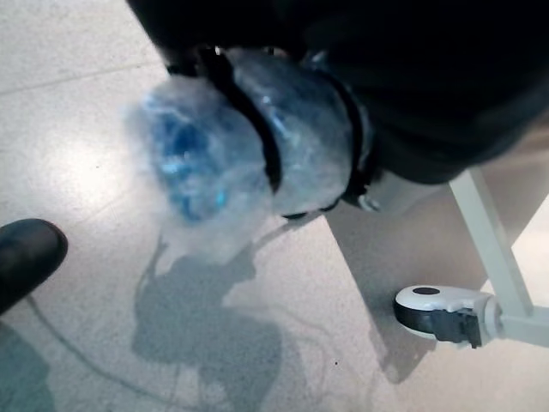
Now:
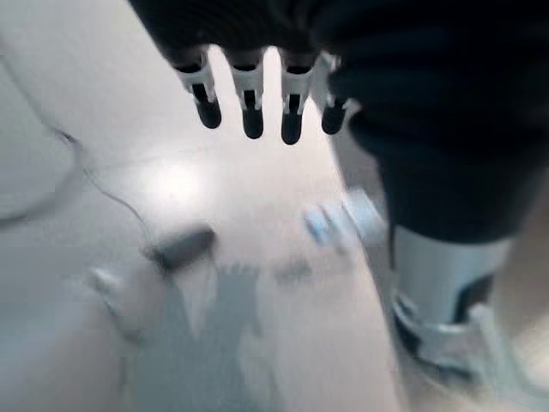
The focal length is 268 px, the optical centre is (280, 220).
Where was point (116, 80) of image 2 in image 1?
out of view
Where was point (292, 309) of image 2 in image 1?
[226, 310]
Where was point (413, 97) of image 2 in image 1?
on the gripper
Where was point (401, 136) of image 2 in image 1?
on the gripper
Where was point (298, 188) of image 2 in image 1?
hidden
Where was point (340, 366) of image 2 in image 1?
[309, 368]
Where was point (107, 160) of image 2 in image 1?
out of view
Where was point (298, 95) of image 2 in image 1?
moved
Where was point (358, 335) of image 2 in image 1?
[325, 318]
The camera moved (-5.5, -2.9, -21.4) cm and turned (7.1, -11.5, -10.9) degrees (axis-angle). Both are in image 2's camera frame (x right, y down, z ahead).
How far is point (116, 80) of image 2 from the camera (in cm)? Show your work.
In image 1: out of view, so can't triangulate
Depth by eye ≈ 62.1 cm
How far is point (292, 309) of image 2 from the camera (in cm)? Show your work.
In image 1: (226, 310)
Lens distortion: small
With the camera's turn undone = (226, 310) rotated by (-7.1, 11.5, 10.9) degrees = (260, 338)
Disparity in x = 260 - 292 = -32 px
Pixels from centre = 260 - 280 = -20 px
Depth = (focal length · move right - pixels from centre · move ahead) / disparity = (268 · (-5.5) - (-20) · (-21.4)) / (-32) = (-1474 - 428) / (-32) = -1902 / (-32) = 59.4 cm
